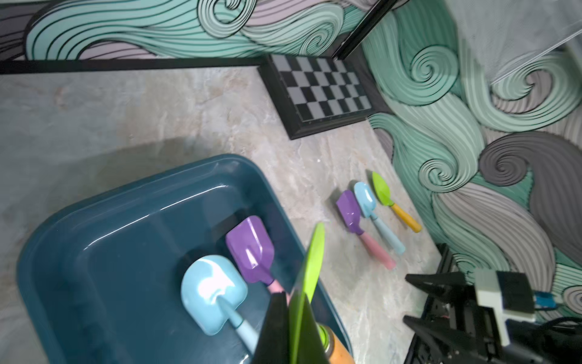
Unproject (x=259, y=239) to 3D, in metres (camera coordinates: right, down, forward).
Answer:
(-0.044, 0.081, 0.318)

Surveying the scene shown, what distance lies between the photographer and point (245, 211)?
335 mm

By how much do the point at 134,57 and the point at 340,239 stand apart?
0.48m

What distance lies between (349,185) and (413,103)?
0.37 metres

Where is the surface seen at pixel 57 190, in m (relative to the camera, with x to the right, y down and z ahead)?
(-0.263, 0.007, 0.232)

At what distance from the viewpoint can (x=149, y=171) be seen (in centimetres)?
28.6

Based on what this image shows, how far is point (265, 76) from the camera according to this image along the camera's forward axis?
46.2 centimetres

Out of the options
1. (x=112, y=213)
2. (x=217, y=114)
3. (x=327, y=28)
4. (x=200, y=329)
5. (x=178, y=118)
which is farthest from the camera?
(x=327, y=28)

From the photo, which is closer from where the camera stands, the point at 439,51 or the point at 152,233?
the point at 152,233

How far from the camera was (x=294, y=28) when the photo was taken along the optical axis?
1.597ft

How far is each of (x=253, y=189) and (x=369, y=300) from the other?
335 millimetres

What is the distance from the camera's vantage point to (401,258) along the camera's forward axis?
1.787ft

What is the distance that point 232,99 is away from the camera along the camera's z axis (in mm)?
402

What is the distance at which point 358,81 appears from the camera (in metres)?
0.65

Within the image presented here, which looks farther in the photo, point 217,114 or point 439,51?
point 439,51

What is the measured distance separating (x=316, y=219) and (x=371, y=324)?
9.08 inches

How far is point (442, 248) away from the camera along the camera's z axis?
27.34 inches

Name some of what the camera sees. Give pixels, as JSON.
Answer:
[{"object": "blade", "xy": [310, 267]}]
